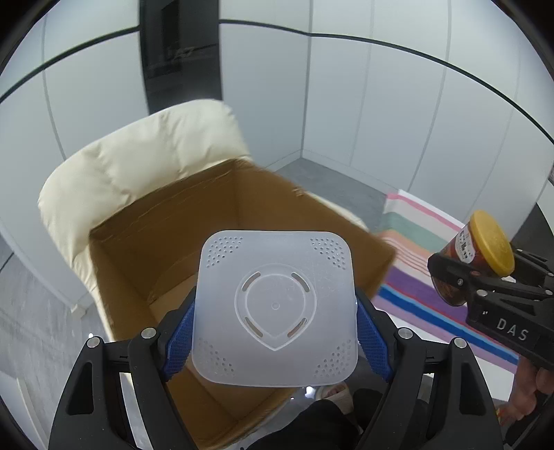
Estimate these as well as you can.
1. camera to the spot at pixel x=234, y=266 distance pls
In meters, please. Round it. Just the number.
0.10
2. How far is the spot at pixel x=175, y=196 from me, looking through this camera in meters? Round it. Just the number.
0.31
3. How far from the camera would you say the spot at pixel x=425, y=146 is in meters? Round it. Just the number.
0.99
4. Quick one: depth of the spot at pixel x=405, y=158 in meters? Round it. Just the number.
1.14
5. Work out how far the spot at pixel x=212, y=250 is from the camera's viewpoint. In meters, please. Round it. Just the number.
0.11
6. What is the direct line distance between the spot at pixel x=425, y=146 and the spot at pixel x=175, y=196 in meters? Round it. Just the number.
1.37
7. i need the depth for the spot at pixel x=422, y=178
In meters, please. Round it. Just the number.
1.12
